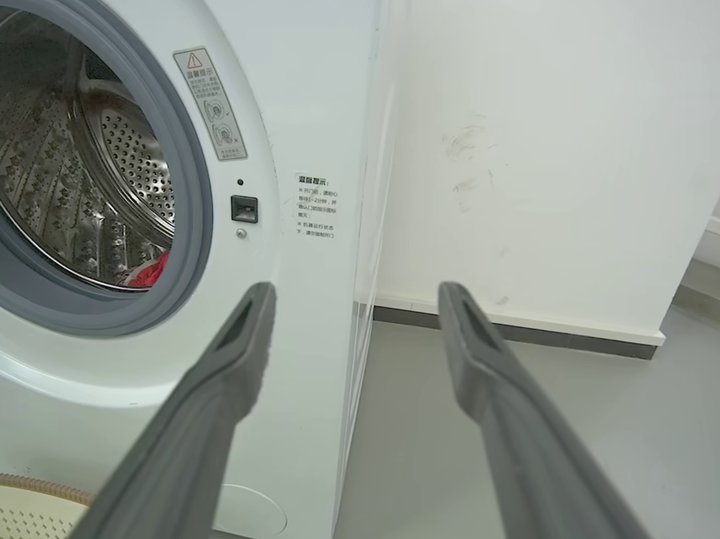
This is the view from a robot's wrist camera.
How long would a straight line from the surface at [344, 194] to the surface at [406, 531] be?
A. 26.6 cm
B. 53.2 cm
Answer: B. 53.2 cm
What distance separates the surface at [383, 475] from the camera?
A. 35.7 cm
B. 68.0 cm
C. 129.4 cm
D. 246.3 cm
Answer: B. 68.0 cm
From where the camera stands, is the surface at [540, 44] or the surface at [344, 194] closer?
A. the surface at [344, 194]
B. the surface at [540, 44]
Answer: A. the surface at [344, 194]
Tell me the distance between the camera and the surface at [406, 531].
A. 36.0 cm
B. 59.7 cm
C. 164.7 cm
D. 99.2 cm
Answer: B. 59.7 cm
With the surface at [633, 343] as zero, what's the depth of the surface at [719, 203]?
A. 28.7 cm
B. 15.9 cm
Answer: A. 28.7 cm
